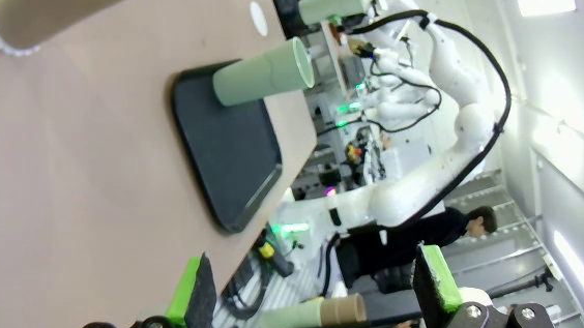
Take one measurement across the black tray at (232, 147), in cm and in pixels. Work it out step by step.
Physical span ≈ 26.5 cm
Edge pixels: (202, 67), (257, 209)
Span in the image = √((257 − 202)² + (209 − 67)²) = 152 px
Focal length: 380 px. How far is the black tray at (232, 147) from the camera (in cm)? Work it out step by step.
Depth = focal length × physical span / span in the image = 380 × 26.5 / 152 = 66.2 cm
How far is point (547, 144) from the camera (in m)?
3.431
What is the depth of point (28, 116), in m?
0.284
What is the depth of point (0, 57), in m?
0.262
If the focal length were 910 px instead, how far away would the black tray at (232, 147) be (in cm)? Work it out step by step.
Depth = focal length × physical span / span in the image = 910 × 26.5 / 152 = 158.7 cm
